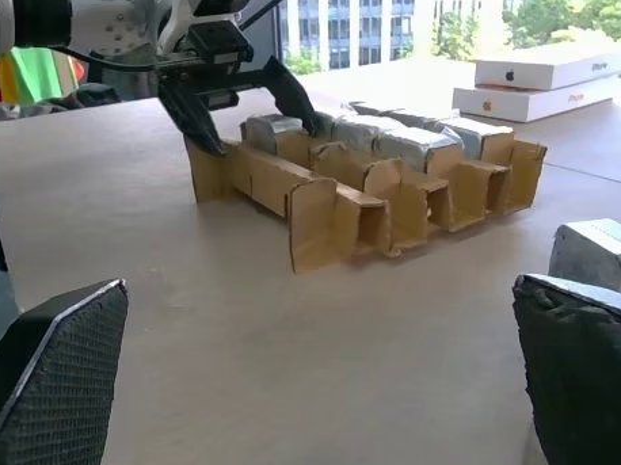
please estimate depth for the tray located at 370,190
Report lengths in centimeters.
About 30.2 cm.
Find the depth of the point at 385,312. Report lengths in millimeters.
Approximately 246 mm.
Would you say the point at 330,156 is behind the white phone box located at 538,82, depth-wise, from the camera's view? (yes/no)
no
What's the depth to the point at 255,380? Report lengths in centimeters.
20.8 cm.
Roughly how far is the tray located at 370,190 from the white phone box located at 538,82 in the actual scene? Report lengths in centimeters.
Looks like 34.7 cm.
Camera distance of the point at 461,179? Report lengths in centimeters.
32.2 cm.
